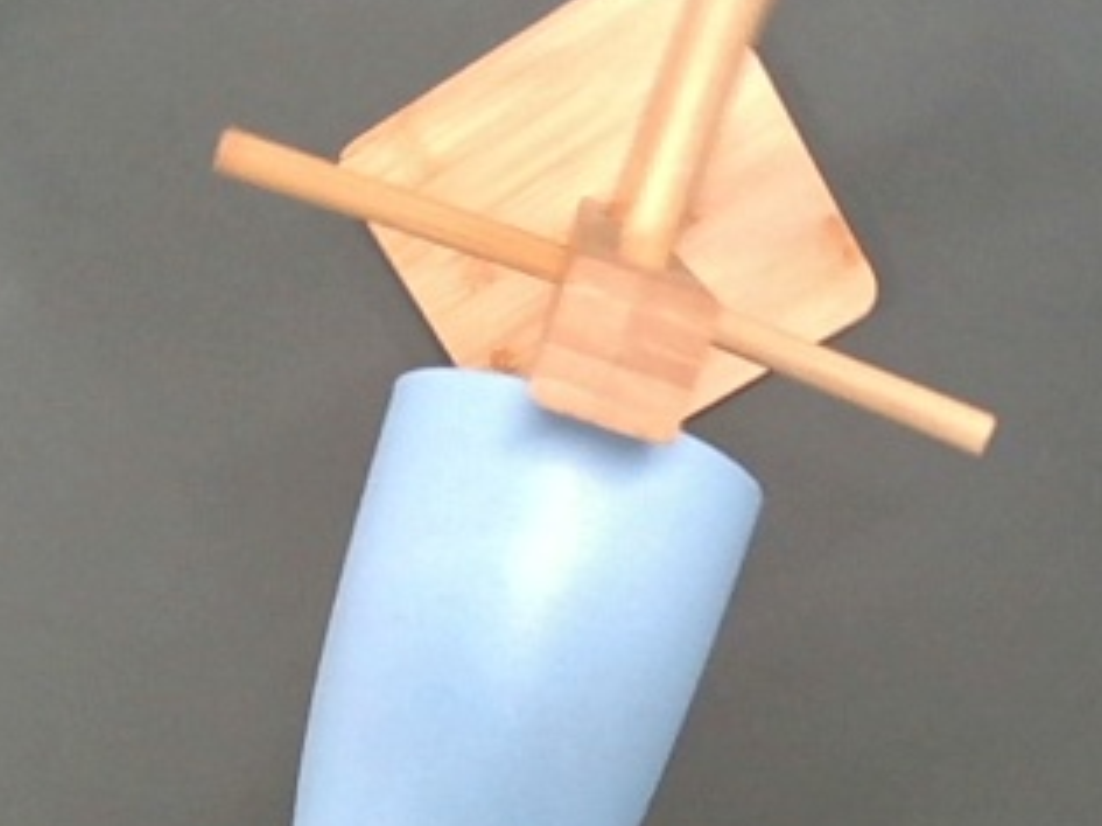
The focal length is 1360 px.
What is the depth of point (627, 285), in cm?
21.2
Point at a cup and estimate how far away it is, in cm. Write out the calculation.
Pixel: (540, 568)
Endpoints: (329, 631), (671, 745)
Span in the image = sqrt((671 - 329)^2 + (745 - 631)^2) = 360 px
Real span: about 6.9 cm
Distance from the camera = focal length * real span / span in the image = 1360 * 6.9 / 360 = 26.1 cm
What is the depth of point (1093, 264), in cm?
53.8
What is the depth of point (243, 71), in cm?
53.1
